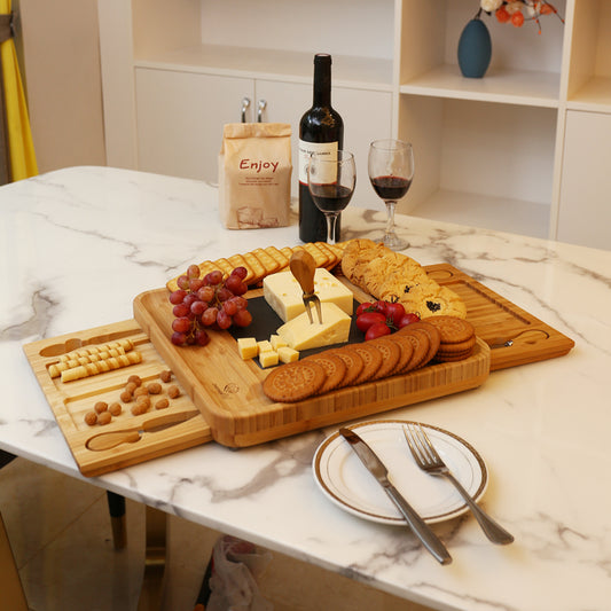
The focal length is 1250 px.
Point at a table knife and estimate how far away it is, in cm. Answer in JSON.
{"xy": [397, 496], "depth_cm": 133.1}
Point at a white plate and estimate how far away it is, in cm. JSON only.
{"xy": [402, 472], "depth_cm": 139.6}
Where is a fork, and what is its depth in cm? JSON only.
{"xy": [441, 469], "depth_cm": 137.8}
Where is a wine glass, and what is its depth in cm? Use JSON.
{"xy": [391, 180], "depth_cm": 196.8}
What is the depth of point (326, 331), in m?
1.593
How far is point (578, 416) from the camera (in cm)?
151.1
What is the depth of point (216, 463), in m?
1.429
